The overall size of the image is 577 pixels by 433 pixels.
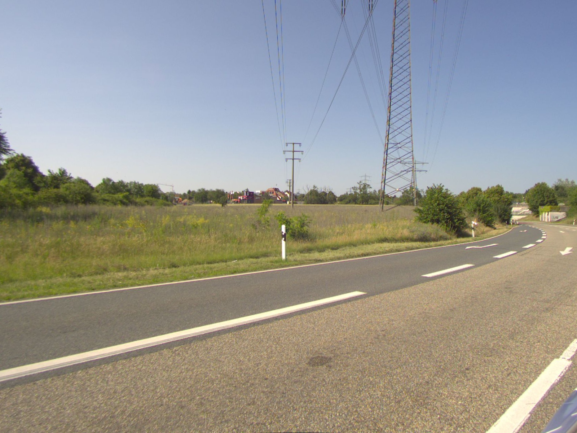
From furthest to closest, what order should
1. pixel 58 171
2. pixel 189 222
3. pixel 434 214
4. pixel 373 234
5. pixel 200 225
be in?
pixel 58 171, pixel 434 214, pixel 189 222, pixel 200 225, pixel 373 234

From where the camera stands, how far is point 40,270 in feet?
28.5

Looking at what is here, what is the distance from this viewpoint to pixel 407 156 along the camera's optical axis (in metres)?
67.0

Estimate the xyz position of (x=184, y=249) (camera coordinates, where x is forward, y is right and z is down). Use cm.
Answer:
(1321, -381, 114)

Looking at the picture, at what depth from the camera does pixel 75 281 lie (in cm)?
799

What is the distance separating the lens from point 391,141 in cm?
6332

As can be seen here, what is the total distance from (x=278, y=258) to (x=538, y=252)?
11.2 meters

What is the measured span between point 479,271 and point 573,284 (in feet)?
7.26

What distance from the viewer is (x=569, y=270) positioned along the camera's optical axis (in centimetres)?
961

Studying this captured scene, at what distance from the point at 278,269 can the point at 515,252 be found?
10.5 m

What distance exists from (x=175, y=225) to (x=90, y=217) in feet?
22.8

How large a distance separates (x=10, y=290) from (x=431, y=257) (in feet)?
38.0

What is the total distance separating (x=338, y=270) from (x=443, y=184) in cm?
2333

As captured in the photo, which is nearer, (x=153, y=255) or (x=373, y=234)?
(x=153, y=255)

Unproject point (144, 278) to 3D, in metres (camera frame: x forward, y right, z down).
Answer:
(8.49, -3.36, 1.38)

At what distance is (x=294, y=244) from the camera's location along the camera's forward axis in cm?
1458

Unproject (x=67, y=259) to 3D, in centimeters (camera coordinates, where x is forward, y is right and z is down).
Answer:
(978, -591, 111)

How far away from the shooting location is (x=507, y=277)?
331 inches

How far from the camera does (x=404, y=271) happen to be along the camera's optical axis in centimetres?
926

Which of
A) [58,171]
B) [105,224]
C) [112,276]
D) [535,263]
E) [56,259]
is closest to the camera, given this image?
[112,276]

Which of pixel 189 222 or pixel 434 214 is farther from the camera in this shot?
pixel 434 214

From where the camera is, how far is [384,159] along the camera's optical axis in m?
63.7

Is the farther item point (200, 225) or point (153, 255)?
point (200, 225)
